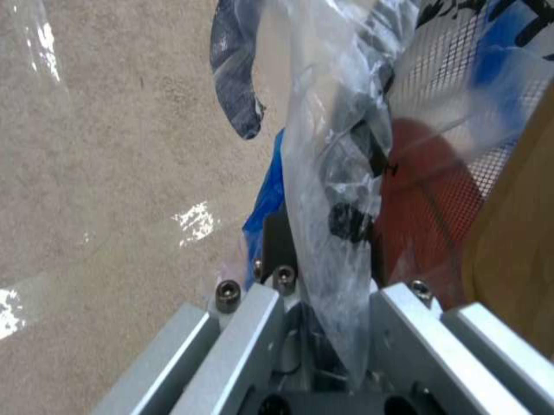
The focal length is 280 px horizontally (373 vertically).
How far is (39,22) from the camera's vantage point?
16.45 inches

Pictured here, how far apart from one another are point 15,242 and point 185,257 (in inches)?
8.10

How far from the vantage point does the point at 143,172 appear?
43.7cm

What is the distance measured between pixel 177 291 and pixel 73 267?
135 mm

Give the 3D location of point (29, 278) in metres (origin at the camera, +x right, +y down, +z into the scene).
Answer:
(-0.306, 0.066, 0.344)

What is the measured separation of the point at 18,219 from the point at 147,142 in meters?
0.179

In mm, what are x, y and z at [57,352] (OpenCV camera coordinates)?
(-267, 134, 340)

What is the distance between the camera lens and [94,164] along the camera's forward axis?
0.407 meters

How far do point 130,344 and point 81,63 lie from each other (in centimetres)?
32.9

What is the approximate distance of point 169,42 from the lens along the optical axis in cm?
50.8

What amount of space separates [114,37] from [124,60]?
0.113 ft

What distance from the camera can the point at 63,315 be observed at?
35.0 centimetres

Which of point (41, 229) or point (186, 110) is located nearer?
point (41, 229)

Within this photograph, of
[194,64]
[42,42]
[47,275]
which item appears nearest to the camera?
[47,275]

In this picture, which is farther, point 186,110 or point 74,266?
point 186,110

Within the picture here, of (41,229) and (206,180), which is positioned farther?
(206,180)

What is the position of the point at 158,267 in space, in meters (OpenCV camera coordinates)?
(-0.174, 0.067, 0.413)

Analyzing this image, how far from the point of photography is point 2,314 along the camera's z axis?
1.069 ft

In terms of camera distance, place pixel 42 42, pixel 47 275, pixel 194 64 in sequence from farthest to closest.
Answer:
pixel 194 64, pixel 42 42, pixel 47 275

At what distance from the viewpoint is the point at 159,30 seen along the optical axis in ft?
1.657

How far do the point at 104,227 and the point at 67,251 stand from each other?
0.156 feet

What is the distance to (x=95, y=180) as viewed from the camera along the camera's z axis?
15.89 inches

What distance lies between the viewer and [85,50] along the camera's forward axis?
1.437ft
